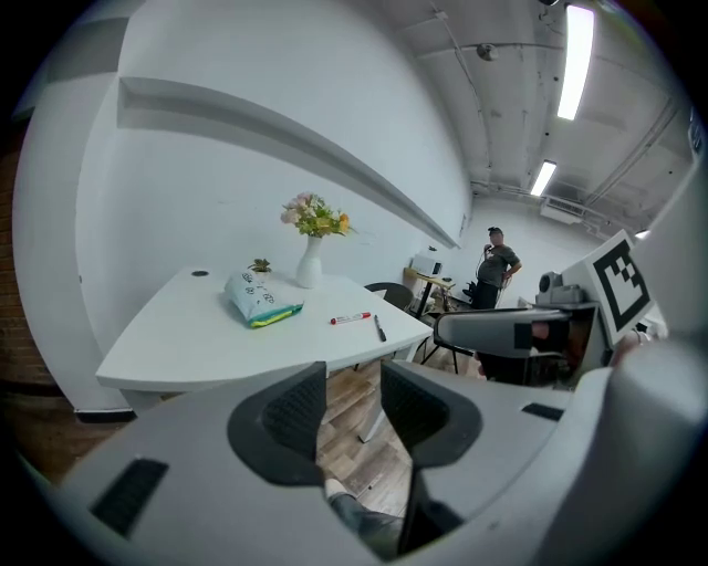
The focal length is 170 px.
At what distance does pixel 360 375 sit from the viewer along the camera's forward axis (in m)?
1.218

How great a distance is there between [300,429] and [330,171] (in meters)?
1.181

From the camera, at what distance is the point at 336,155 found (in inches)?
34.62

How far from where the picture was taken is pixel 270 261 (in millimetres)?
883

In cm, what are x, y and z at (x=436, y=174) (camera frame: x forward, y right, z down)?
(172.2, 99.4, -134.9)

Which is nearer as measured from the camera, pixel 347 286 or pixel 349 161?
pixel 347 286

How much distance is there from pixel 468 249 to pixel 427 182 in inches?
132.48

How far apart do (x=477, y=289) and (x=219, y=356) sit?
2.727 meters

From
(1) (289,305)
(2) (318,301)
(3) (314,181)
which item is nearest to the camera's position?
(1) (289,305)

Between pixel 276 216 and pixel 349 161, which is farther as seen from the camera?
pixel 349 161

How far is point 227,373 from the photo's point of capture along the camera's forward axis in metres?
0.202

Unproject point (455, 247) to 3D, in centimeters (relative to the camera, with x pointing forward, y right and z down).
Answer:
(397.2, 262.5, -96.2)

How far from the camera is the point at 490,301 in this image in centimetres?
190.8

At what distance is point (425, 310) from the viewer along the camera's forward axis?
2.743 m

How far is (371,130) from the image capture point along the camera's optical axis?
2.831ft

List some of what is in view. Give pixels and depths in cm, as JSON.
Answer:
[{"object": "person", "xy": [498, 265], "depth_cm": 183.6}, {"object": "pouch", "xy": [260, 299], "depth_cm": 36.4}]

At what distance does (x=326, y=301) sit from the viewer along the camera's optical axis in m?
0.569

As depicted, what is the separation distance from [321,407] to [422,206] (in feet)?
6.521
